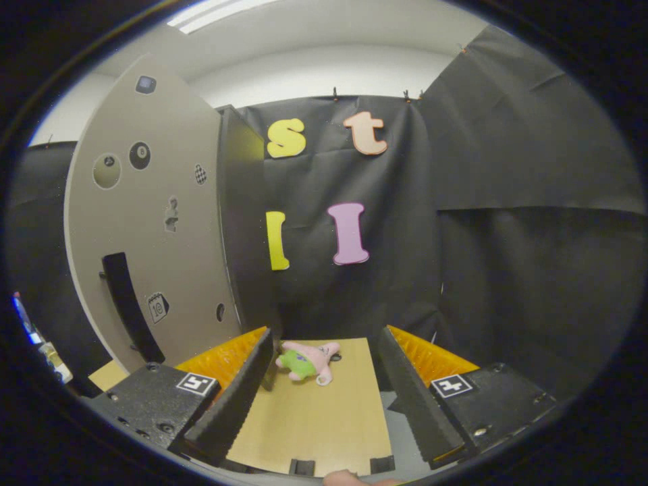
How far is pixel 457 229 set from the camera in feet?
2.701

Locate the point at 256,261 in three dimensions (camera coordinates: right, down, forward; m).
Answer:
(-0.200, 0.062, 0.629)

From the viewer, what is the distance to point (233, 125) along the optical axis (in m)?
0.471

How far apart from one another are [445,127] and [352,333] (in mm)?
1221

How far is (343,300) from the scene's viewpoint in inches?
40.20

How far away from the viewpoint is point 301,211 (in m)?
0.991

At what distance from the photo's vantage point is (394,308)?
3.312 ft

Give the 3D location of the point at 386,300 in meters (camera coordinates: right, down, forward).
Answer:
(0.303, 0.318, 1.008)

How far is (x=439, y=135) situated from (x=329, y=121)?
540 mm

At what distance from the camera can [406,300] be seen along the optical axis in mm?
999

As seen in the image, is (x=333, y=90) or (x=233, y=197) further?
(x=333, y=90)

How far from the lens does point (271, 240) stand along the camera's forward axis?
3.323 feet

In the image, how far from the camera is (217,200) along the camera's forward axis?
446 millimetres

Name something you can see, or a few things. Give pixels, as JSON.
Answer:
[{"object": "tan tabletop", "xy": [318, 418]}, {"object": "black vertical handle", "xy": [129, 307]}]

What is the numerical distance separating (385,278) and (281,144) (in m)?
0.895

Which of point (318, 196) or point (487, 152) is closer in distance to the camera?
point (487, 152)

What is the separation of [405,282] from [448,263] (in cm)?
23.3

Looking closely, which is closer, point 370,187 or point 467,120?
point 467,120
